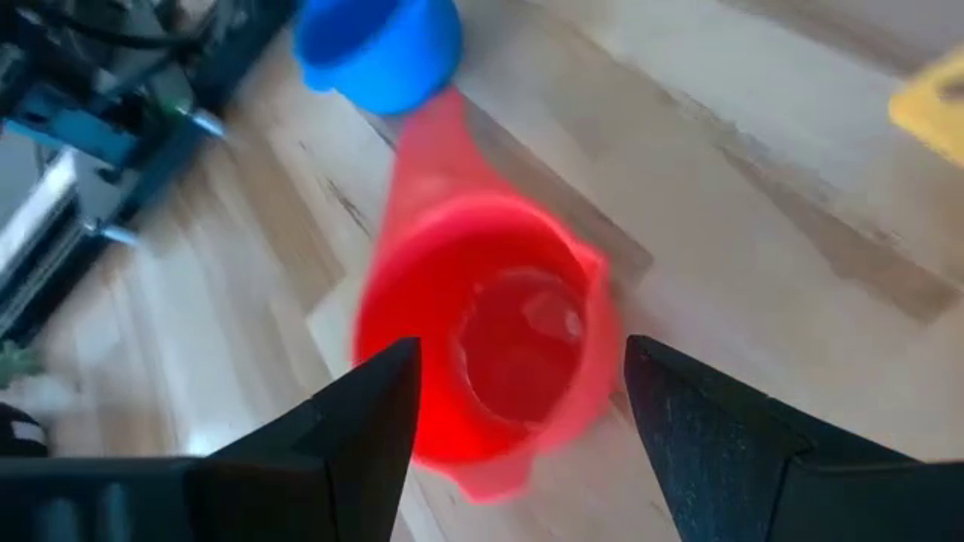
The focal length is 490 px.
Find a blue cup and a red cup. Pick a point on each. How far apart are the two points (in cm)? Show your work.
Blue cup: pixel (377, 44), depth ~ 20.6 cm
Red cup: pixel (490, 347), depth ~ 18.3 cm
Gap across the image ~ 13.3 cm
Depth gap = 20.6 - 18.3 = 2.3 cm
Distance = sqrt(gap across the image**2 + depth gap**2) = sqrt(13.3**2 + 2.3**2) = 13.5 cm
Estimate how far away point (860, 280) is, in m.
0.136
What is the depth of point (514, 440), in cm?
16.4
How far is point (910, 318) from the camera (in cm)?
12.8
